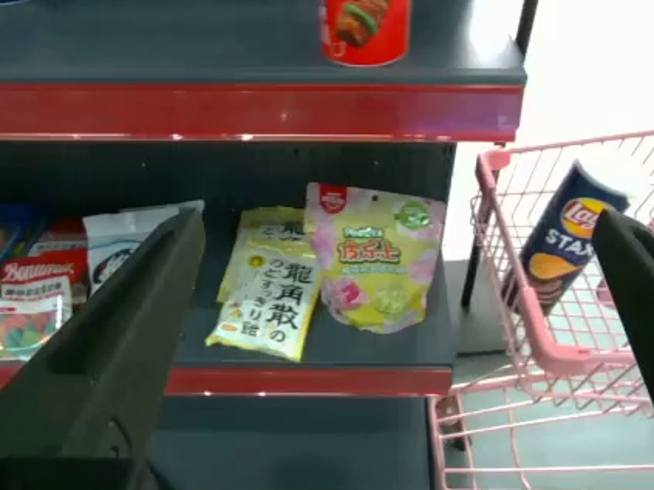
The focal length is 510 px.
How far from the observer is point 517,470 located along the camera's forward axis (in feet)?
3.460

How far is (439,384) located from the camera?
2.211 ft

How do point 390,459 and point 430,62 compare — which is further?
point 390,459

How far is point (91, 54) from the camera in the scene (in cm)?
40.3

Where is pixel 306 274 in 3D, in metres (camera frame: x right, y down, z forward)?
(-0.029, 0.044, 0.751)

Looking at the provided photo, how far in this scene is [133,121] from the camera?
1.273 ft

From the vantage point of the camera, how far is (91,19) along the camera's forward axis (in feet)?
1.501

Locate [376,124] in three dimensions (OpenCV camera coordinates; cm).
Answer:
(3.7, -8.9, 37.5)

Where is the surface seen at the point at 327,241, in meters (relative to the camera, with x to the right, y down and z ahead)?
(0.001, -0.003, 0.644)

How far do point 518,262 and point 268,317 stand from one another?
0.348 m

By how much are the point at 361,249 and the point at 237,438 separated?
1.911 feet

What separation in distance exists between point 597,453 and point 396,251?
2.756 feet

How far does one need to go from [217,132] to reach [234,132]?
0.51 inches

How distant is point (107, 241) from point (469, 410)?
0.827 meters

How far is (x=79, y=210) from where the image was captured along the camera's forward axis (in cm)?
89.8

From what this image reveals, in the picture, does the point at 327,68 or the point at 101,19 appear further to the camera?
the point at 101,19

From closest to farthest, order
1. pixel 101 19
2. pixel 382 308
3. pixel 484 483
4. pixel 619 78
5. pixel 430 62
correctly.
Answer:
pixel 430 62
pixel 101 19
pixel 382 308
pixel 484 483
pixel 619 78

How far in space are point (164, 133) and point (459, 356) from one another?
1.031m

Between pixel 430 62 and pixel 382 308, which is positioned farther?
pixel 382 308

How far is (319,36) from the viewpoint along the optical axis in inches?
16.27

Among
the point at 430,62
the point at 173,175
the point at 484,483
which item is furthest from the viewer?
the point at 484,483

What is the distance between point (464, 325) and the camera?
127.6cm

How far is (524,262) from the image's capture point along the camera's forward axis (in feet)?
1.828
